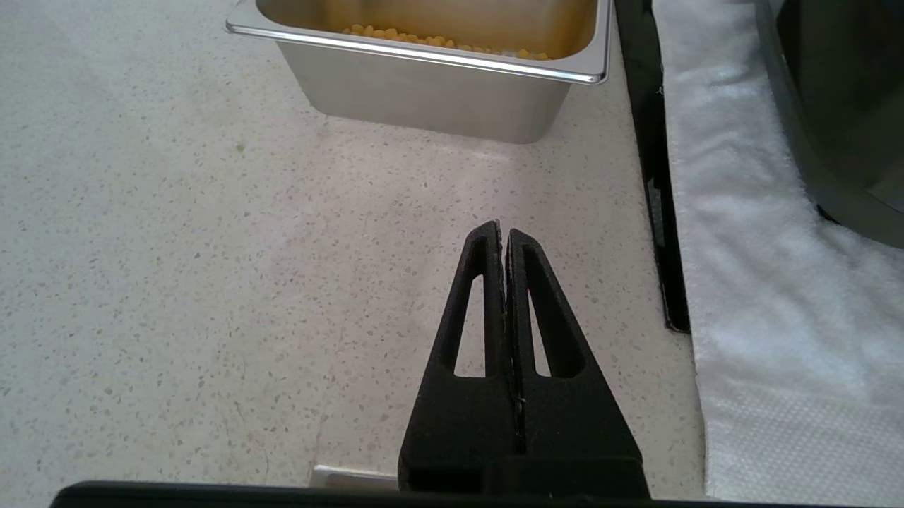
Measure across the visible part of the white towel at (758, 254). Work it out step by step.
Real size ≈ 12.3 cm
Edges: (683, 263), (875, 242)
Apparent size = √((875 − 683)² + (263 − 242)²) = 193 px
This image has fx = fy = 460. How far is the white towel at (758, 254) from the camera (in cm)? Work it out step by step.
Depth = focal length × real size ÷ apparent size = 460 × 12.3 ÷ 193 = 29.3 cm
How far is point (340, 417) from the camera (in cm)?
24.9
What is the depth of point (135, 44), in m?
0.39
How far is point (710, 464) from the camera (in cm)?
23.7
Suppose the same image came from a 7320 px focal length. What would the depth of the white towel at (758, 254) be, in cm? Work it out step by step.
Depth = focal length × real size ÷ apparent size = 7320 × 12.3 ÷ 193 = 466.5 cm
